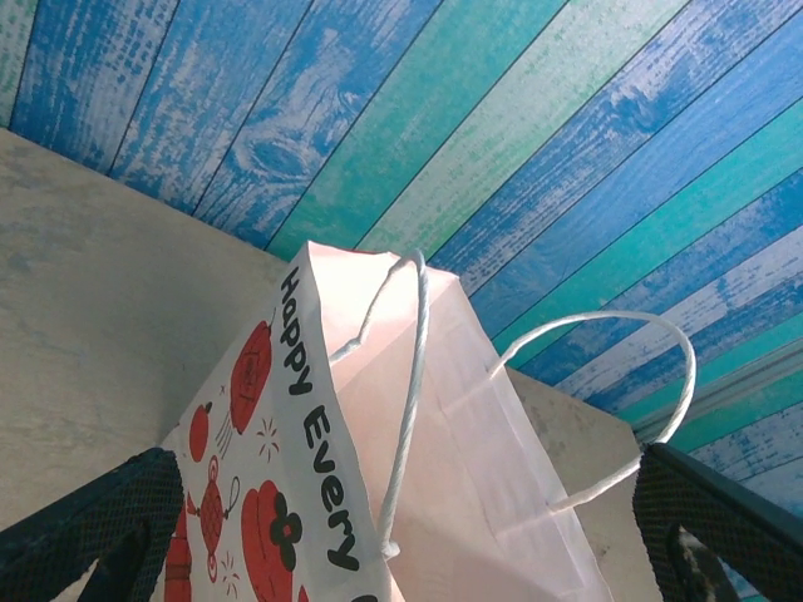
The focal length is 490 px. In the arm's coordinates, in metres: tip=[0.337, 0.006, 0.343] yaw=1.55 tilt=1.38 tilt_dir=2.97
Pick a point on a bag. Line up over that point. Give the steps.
Bag: pixel (296, 445)
Spot straight below the gripper: below the image
Gap right in the image ≈ 0.021 m
Gap up in the image ≈ 0.067 m
Image right, in the arm's axes = (cos(yaw), sin(yaw)) = (cos(1.55), sin(1.55)) = (0.021, 1.000)
Image up, in the arm's axes = (-sin(yaw), cos(yaw)) = (-1.000, 0.021)
Move = gap right × image right + gap up × image up = 0.021 × (0.021, 1.000) + 0.067 × (-1.000, 0.021) = (-0.067, 0.022) m
Goal = tip + move = (0.337, 0.006) + (-0.067, 0.022) = (0.270, 0.028) m
Distance to move = √((-0.067)² + 0.022²) = 0.071 m
Lined up already (within 0.02 m)? 0.071 ≥ 0.02, so no
